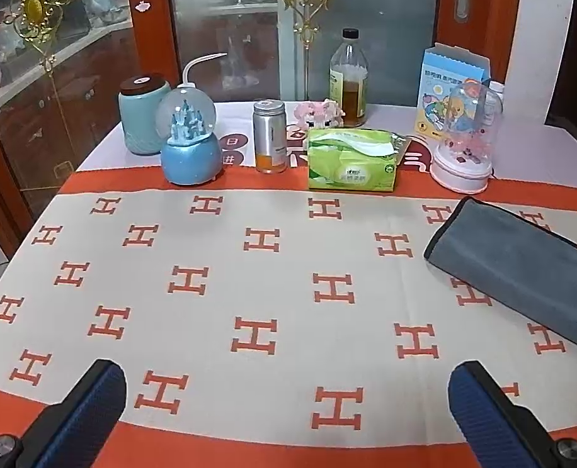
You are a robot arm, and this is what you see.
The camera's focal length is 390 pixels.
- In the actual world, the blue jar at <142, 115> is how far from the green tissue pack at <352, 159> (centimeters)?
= 37.6
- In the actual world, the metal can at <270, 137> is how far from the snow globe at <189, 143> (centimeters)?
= 12.5
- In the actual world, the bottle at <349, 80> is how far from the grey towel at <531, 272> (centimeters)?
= 47.1
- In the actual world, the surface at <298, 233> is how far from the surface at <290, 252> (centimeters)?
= 3.9
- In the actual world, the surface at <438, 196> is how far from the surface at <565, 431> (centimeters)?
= 39.8
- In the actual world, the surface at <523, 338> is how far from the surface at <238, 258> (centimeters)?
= 36.5
